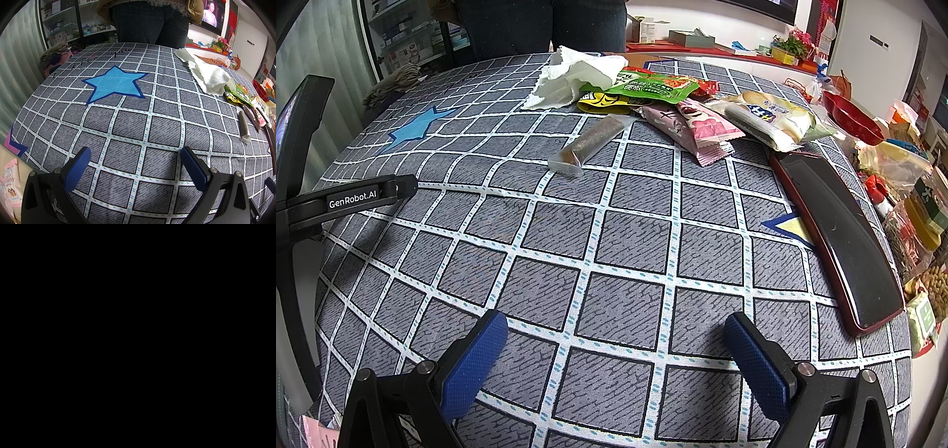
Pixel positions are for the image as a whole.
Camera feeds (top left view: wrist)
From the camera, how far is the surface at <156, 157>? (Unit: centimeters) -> 12.0 centimeters
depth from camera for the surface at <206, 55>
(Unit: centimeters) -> 121.6 centimeters
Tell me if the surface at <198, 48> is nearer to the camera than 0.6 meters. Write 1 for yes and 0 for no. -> 0
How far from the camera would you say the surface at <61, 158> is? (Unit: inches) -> 4.5 inches
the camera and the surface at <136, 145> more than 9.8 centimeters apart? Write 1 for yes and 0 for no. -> 1
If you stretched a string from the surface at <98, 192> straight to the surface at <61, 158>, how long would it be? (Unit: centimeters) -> 7.0 centimeters
